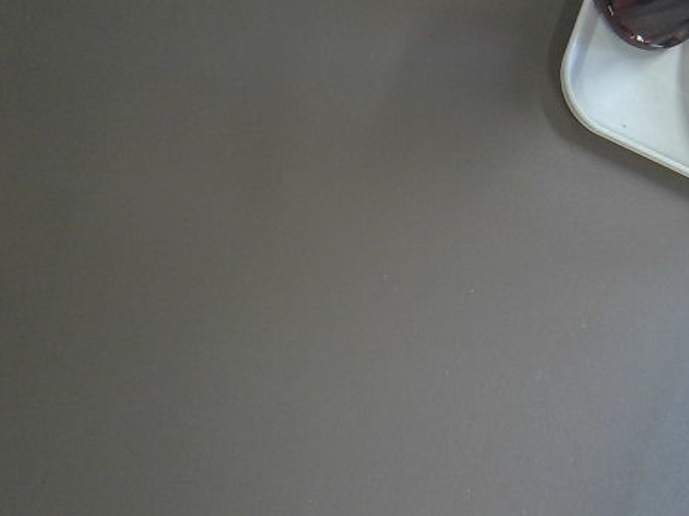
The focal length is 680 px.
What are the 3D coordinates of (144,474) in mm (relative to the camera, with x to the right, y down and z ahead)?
(-96, 104, 331)

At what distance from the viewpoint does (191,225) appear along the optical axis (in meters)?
0.345

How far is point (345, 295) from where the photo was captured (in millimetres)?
354

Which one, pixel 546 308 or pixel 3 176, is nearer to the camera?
pixel 3 176

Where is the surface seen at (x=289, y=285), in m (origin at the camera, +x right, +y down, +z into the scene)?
(-0.028, 0.014, 0.350)

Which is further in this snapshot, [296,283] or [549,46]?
[549,46]

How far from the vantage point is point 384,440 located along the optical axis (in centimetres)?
35.0

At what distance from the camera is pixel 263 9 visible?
1.184 feet

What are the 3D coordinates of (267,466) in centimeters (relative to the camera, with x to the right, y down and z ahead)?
(-3.8, 10.5, 34.0)

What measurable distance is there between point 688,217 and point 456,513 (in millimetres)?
218

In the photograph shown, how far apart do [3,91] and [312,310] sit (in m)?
0.179

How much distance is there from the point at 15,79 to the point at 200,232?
110 millimetres

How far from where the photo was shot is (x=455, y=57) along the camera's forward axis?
0.376 metres

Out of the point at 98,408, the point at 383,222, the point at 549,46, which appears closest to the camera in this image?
the point at 98,408

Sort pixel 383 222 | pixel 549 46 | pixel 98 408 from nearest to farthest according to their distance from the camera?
pixel 98 408, pixel 383 222, pixel 549 46

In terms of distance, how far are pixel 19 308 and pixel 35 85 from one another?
4.18 inches

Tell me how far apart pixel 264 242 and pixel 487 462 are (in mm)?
166

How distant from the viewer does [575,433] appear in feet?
1.205

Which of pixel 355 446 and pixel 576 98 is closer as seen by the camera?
pixel 355 446

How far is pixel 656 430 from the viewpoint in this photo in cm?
37.5

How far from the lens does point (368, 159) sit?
0.363m

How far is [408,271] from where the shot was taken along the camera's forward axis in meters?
0.361

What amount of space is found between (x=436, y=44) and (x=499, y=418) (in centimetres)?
20.6
